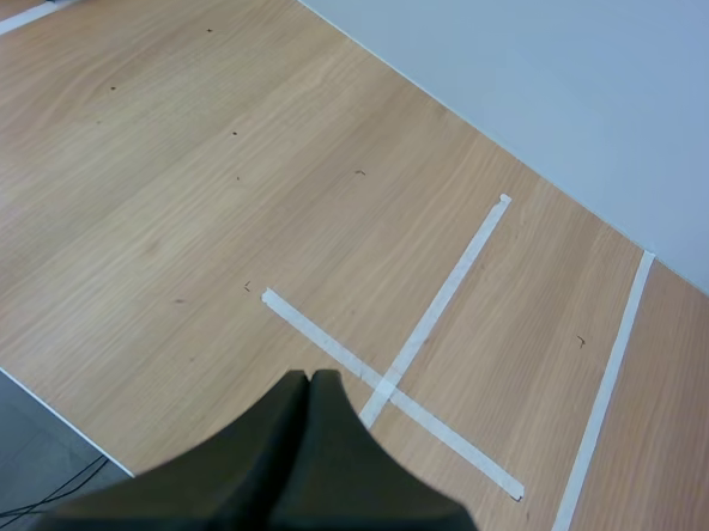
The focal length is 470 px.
Which one is closer up, the spot at <399, 28> or the tape cross at <387, 392>?
The tape cross at <387, 392>
Give me the range from the camera to the spot at <291, 113>. [centimetres]
44.8 centimeters
Do you think the spot at <443, 148> or the spot at <117, 217> is closer to the camera?
The spot at <117, 217>
